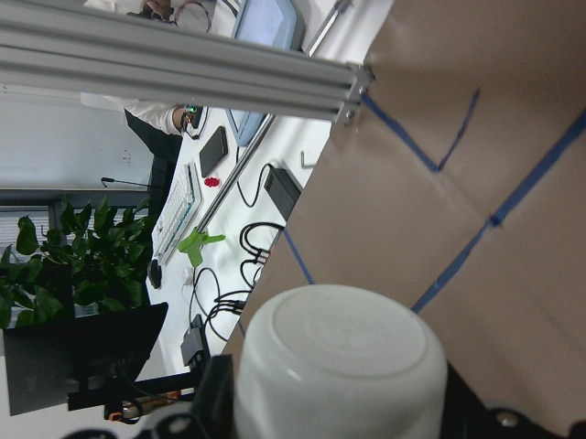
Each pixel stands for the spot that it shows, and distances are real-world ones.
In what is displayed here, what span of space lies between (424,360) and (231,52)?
34.5 cm

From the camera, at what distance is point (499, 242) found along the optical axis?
14.15 inches

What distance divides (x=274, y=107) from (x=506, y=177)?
231mm

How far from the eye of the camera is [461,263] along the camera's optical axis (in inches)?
15.39

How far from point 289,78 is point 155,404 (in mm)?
1148

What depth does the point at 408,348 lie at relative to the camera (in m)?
0.113

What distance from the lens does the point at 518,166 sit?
34.3 centimetres

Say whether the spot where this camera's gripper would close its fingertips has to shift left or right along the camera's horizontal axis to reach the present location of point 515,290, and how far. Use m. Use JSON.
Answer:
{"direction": "right", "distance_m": 0.169}

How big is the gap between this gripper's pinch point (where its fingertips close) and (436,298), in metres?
0.286

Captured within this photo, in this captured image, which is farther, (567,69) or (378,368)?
(567,69)

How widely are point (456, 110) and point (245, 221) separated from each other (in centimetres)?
60.4

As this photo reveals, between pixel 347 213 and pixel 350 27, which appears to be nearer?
pixel 347 213

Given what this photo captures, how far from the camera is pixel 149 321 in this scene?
96.2 centimetres

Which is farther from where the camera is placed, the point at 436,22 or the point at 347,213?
the point at 347,213

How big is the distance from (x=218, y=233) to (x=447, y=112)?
0.747 metres

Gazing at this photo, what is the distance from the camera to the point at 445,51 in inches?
15.66

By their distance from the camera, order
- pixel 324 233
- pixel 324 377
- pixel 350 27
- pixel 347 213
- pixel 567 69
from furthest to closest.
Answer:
pixel 350 27, pixel 324 233, pixel 347 213, pixel 567 69, pixel 324 377

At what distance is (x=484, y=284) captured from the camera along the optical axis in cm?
37.2

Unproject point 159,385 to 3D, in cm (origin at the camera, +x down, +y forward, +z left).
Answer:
(42.5, 108.9, 34.6)

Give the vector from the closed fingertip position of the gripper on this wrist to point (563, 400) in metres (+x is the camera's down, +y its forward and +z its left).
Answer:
(0.078, 0.157, -0.190)

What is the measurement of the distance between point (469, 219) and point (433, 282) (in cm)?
7.3

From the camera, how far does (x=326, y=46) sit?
2.200ft

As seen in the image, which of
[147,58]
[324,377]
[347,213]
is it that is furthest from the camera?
[347,213]

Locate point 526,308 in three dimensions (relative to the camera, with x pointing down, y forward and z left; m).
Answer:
(0.072, 0.341, -0.185)

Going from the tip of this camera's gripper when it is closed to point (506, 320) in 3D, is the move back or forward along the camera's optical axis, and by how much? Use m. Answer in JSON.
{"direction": "forward", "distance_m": 0.195}

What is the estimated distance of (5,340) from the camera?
2.623 feet

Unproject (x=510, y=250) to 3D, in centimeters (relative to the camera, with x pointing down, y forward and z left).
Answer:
(2.5, 35.1, -17.8)
